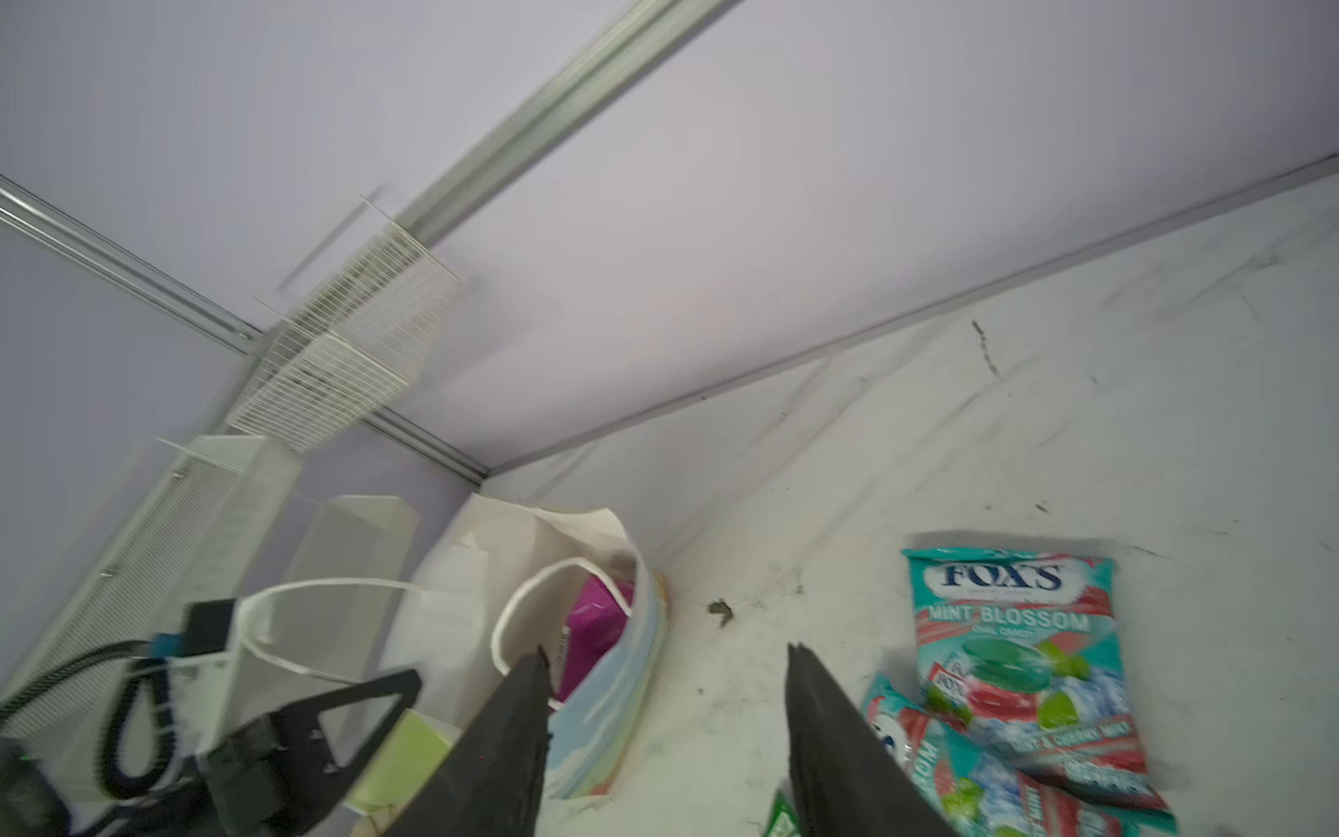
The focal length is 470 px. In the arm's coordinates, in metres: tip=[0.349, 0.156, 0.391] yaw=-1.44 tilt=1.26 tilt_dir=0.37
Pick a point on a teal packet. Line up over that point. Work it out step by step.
Teal packet: pixel (1020, 672)
Going straight down, the gripper lands at: (968, 794)
Offset right in the image ≈ 0.053 m
Offset up in the image ≈ 0.061 m
Image right, in the arm's axes = (cos(yaw), sin(yaw)) = (cos(-1.44), sin(-1.44)) = (0.130, -0.991)
Image up, in the arm's axes = (-sin(yaw), cos(yaw)) = (0.991, 0.130)
Move = offset right × image right + offset up × image up = 0.053 × (0.130, -0.991) + 0.061 × (0.991, 0.130) = (0.067, -0.045) m
Target = tip + move = (0.349, 0.156) + (0.067, -0.045) = (0.416, 0.111) m
Length of the move = √(0.067² + (-0.045)²) = 0.081 m
Lined up before moving (within 0.02 m)? 0.081 ≥ 0.02, so no
